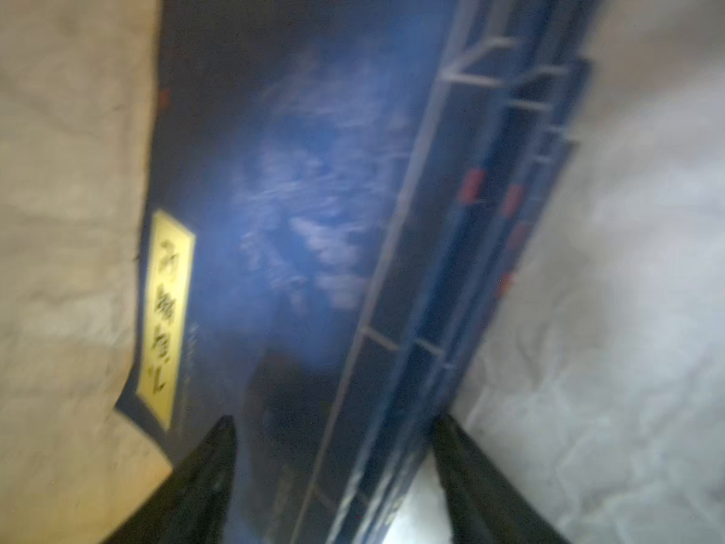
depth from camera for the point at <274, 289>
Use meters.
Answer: 0.10 metres
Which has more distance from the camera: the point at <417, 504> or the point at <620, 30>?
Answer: the point at <417, 504>
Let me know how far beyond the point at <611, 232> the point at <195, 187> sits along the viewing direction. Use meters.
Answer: 0.03 metres
